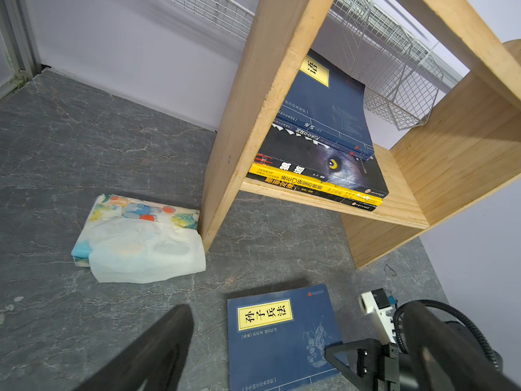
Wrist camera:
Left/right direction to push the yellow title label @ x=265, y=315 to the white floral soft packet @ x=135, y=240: left.
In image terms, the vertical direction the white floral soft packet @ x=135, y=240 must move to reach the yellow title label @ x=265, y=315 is down.
